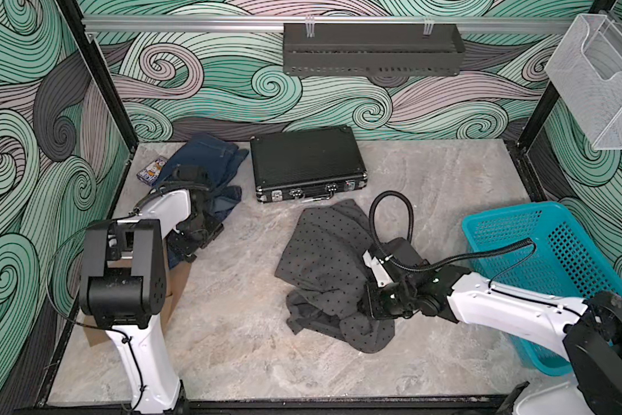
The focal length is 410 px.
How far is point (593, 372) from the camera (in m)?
0.439
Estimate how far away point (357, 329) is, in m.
0.825
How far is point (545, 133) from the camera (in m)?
1.183
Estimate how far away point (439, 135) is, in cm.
126.7
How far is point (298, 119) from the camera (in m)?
1.218
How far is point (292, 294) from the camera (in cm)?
87.4
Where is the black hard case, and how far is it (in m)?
(305, 162), 1.129 m
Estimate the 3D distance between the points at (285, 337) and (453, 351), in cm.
35.0
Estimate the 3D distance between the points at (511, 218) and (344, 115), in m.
0.528
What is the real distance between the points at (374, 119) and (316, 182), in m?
0.306
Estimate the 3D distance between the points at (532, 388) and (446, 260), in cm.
22.3
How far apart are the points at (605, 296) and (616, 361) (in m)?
0.071
